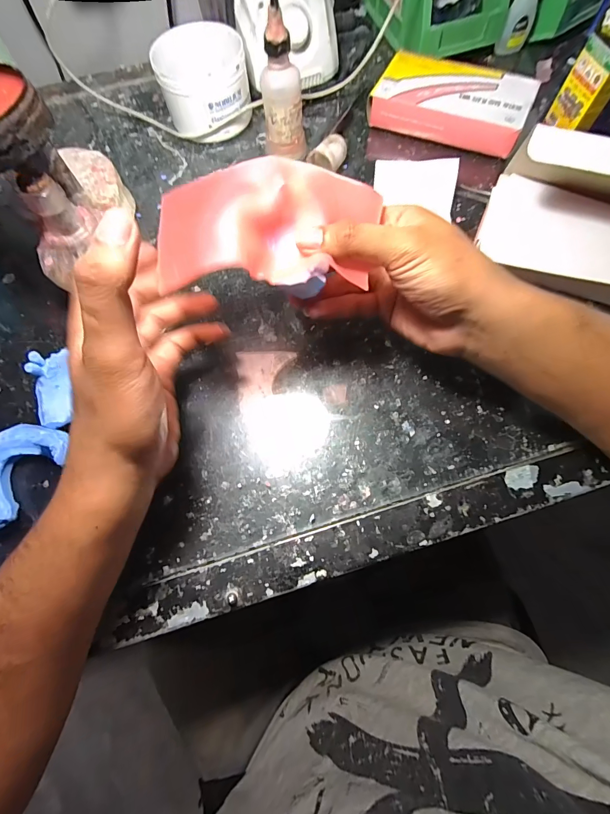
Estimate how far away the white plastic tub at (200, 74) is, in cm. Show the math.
Edge pixels: (205, 21), (205, 141)
Actual span: about 12.6 cm
Span in pixels = 141 - 21 = 120 px
Focal length: about 350 px
Depth = focal length * actual span / span in pixels = 350 * 12.6 / 120 = 36.8 cm
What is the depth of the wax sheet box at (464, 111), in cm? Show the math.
Edge pixels: (375, 84), (525, 121)
Actual span: about 16.3 cm
Span in pixels = sqrt((525 - 375)^2 + (121 - 84)^2) = 154 px
Depth = focal length * actual span / span in pixels = 350 * 16.3 / 154 = 37.0 cm
